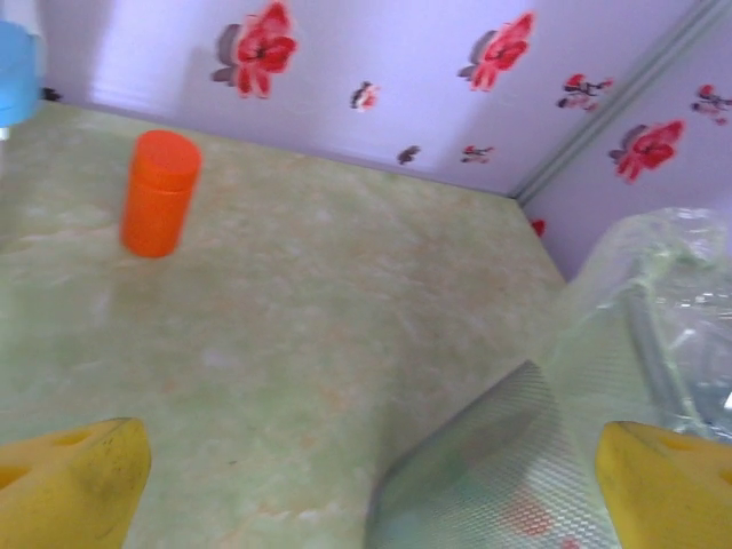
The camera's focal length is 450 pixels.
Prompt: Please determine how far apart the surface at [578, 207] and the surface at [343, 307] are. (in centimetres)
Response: I get 56.4 centimetres.

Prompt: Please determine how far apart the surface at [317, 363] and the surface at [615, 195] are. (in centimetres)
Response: I get 63.5 centimetres.

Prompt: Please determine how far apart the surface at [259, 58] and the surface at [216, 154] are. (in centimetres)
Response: I get 12.3 centimetres.

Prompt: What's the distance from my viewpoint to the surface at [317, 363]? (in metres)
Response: Maybe 0.437 metres.

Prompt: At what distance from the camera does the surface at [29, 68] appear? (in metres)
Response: I'd estimate 0.243 metres.

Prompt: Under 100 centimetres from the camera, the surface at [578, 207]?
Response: yes

